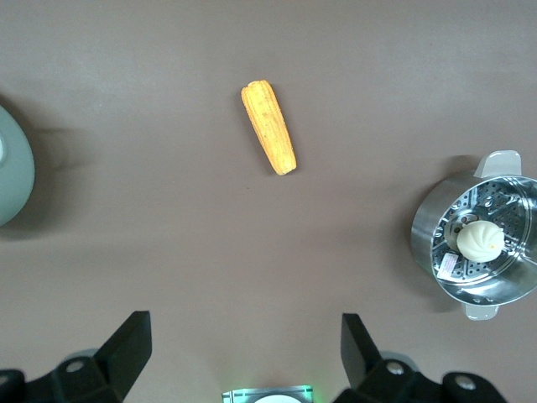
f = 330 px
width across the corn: 48 millimeters
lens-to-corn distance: 502 millimeters
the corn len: 152 millimeters
